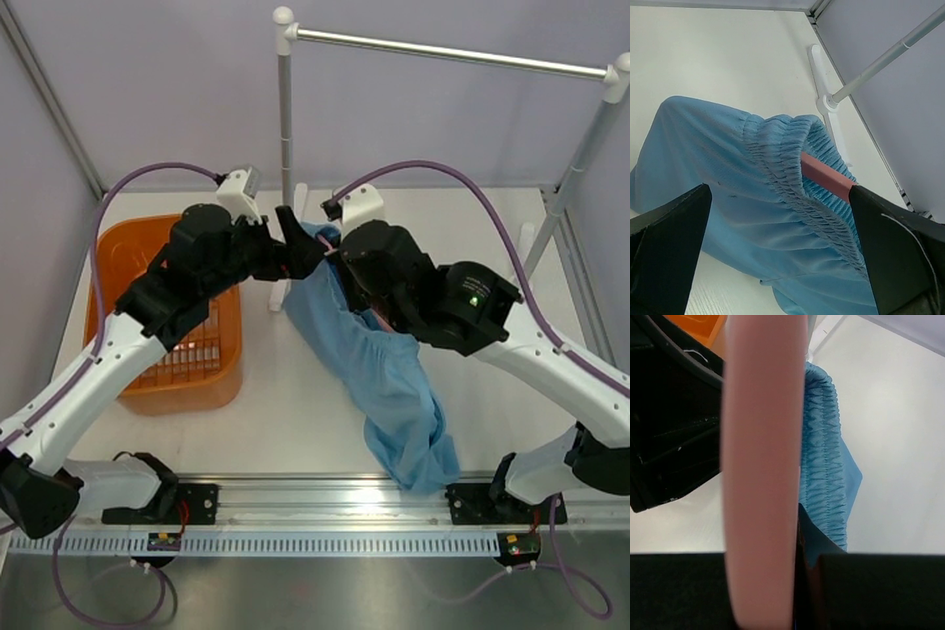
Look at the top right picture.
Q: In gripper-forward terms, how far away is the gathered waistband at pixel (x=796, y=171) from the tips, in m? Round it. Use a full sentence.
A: The forward offset of the gathered waistband at pixel (x=796, y=171) from the gripper's fingertips along the gripper's axis is 0.01 m.
